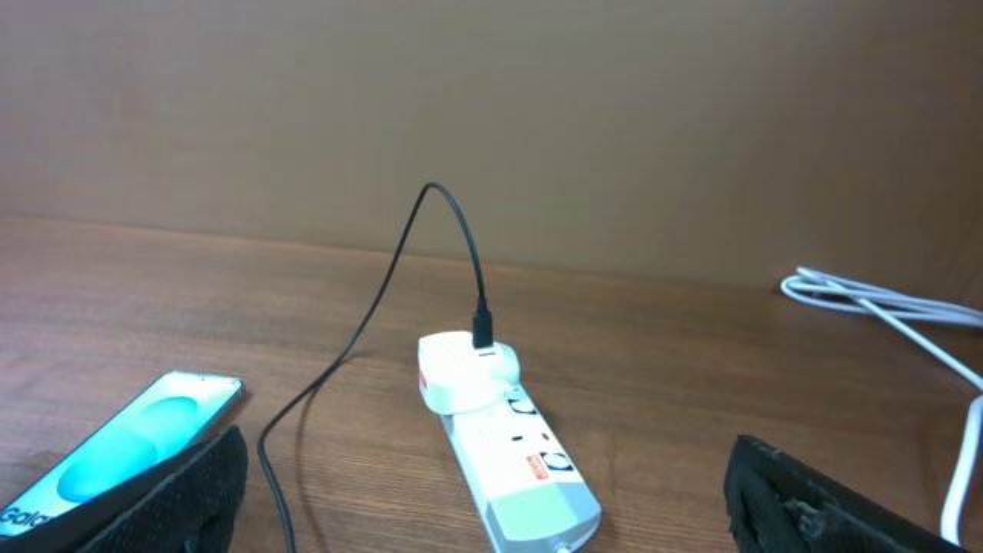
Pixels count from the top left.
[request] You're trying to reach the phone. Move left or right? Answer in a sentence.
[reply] With the gripper as reference, the phone sits to the left.
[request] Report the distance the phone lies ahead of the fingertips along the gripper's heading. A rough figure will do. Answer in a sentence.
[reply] Measured along the approach axis, the fingertips are short of the phone by 0.22 meters.
